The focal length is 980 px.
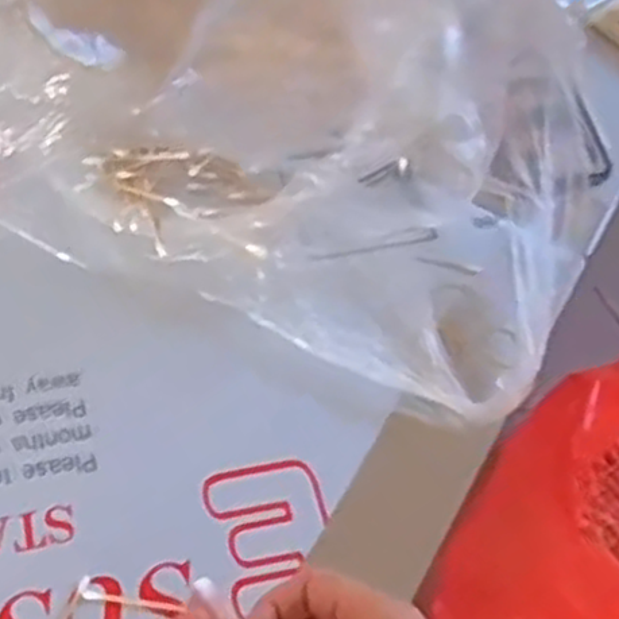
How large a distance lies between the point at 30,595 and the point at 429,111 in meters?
0.379

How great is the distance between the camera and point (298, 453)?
24.15 inches

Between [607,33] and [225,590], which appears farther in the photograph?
[607,33]

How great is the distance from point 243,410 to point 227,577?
0.107 metres

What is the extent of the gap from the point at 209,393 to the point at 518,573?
14.81 inches

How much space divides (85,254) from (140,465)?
152 mm

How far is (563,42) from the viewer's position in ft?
2.505

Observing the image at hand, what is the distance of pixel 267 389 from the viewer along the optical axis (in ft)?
2.032

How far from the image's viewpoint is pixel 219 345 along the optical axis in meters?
0.616

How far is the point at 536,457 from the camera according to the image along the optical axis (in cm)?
81.4

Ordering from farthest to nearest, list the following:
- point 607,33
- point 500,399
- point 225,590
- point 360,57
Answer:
point 607,33
point 360,57
point 500,399
point 225,590

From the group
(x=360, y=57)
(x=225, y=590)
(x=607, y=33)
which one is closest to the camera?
(x=225, y=590)

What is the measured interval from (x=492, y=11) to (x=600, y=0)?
0.160 meters

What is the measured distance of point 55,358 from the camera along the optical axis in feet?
1.963

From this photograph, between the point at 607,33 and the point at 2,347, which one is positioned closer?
the point at 2,347

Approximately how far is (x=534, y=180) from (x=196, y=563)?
1.137 feet

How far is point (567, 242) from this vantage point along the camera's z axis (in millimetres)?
665

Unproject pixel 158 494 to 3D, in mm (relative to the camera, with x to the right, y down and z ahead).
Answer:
(-91, 111, 574)

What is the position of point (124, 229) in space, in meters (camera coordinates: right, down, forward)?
(-0.124, -0.053, 0.641)

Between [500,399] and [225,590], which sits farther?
[500,399]

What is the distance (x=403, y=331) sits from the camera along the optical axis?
2.148 ft

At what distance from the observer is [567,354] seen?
1.212 m

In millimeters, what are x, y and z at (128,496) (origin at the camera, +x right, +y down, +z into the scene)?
(-108, 112, 570)
